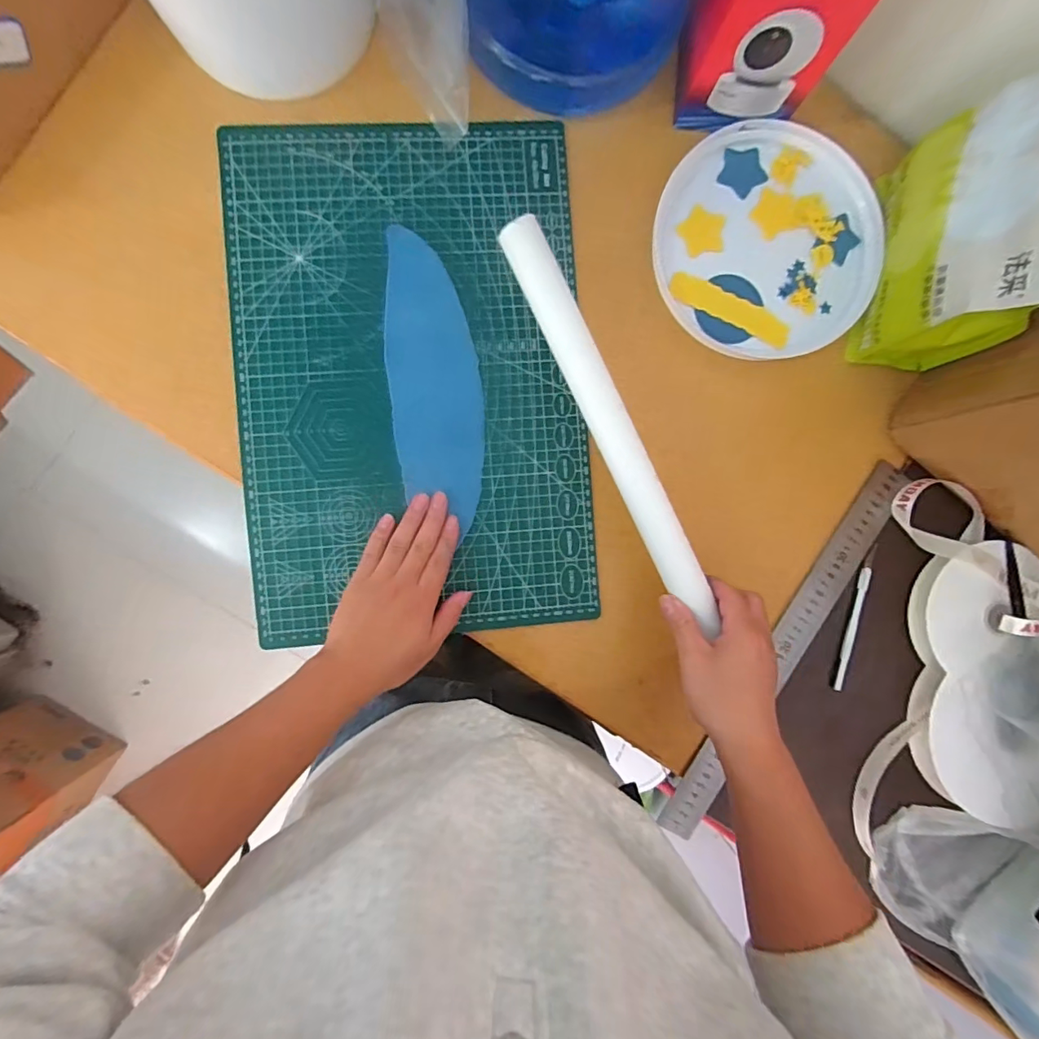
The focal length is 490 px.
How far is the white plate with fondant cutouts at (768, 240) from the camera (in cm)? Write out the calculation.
Edges: (768, 119), (768, 360)
Real size across the line of sight ~ 22.1 cm
Size in the image = 360 - 119 = 241 px
Distance from the camera = focal length * real size / size in the image = 490 * 22.1 / 241 = 44.9 cm
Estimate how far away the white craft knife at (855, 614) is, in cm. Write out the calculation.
Edges: (870, 552), (835, 691)
Real size across the line of sight ~ 13.7 cm
Size in the image = sqrt((870 - 835)**2 + (691 - 552)**2) = 143 px
Distance from the camera = focal length * real size / size in the image = 490 * 13.7 / 143 = 46.9 cm
